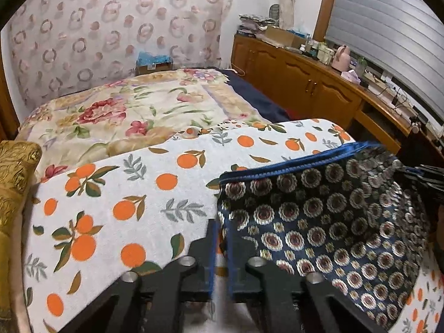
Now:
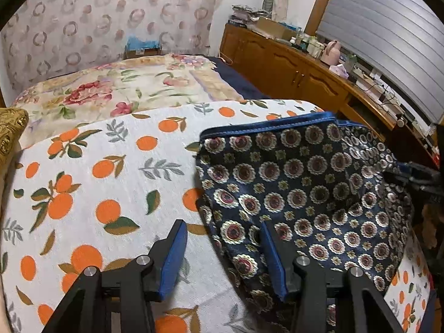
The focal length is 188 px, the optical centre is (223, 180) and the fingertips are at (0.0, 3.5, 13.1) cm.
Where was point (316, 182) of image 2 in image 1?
[334, 219]
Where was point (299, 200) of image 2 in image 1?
[319, 237]
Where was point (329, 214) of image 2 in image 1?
[348, 248]
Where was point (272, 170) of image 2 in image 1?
[292, 210]
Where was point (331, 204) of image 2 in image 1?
[349, 238]
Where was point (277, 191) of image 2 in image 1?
[297, 230]
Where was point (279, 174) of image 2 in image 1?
[299, 214]
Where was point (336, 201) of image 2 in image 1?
[354, 235]
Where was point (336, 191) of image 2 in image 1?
[354, 226]
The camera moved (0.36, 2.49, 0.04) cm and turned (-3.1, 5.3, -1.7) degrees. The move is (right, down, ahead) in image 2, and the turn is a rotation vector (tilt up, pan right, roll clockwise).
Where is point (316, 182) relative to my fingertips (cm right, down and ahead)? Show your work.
Same point in image 1: (334, 219)
Lens distortion: too large to triangulate
Estimated depth ≈ 13.8 cm
Right of the camera ≈ 7.4 cm
Down from the camera ≈ 0.2 cm
Offset = (right, down, depth) - fingertips = (7.4, 0.2, 13.8) - (0.0, 3.5, 13.1) = (7.4, -3.3, 0.7) cm
Between the fingers? no
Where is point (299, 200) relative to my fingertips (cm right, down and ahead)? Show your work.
Same point in image 1: (319, 237)
Lens distortion: too large to triangulate
Estimated depth ≈ 13.8 cm
Right of the camera ≈ 6.0 cm
Down from the camera ≈ 1.5 cm
Offset = (right, down, depth) - fingertips = (6.0, 1.5, 13.8) - (0.0, 3.5, 13.1) = (6.0, -2.0, 0.7) cm
Between the fingers? no
